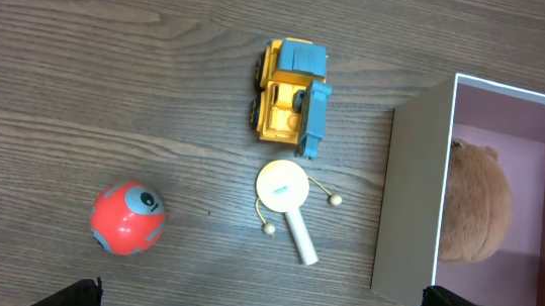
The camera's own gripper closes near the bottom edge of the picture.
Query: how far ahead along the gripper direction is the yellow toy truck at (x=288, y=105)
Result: 200mm ahead.
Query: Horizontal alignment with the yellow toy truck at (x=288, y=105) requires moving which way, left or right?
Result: Right, that's it.
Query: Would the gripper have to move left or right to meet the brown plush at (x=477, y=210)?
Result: right
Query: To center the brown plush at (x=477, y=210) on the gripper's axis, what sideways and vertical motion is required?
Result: Move 171mm to the right and 64mm down.
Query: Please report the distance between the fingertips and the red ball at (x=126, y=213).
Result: Something like 182mm.
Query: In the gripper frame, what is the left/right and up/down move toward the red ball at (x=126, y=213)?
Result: You'd move 102mm to the left and 59mm down.
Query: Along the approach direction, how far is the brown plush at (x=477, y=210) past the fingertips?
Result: The brown plush at (x=477, y=210) is 152mm ahead.
